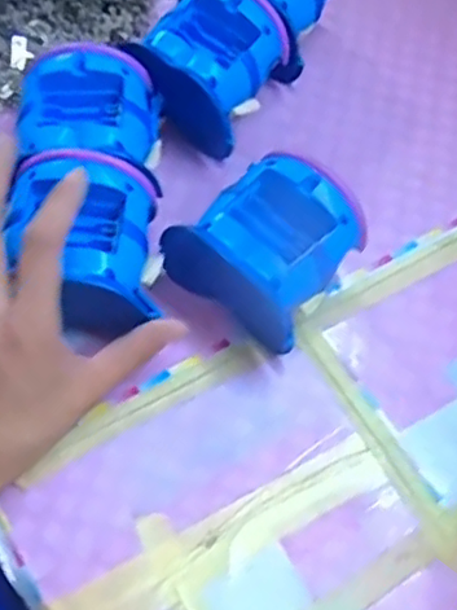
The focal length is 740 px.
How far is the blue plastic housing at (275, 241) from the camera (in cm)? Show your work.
Edge pixels: (312, 162), (212, 300)
Real size: about 9.9 cm
Size in the image = sqrt((312 - 212)^2 + (300 - 162)^2) = 170 px
Depth = focal length * real size / size in the image = 740 * 9.9 / 170 = 43.1 cm
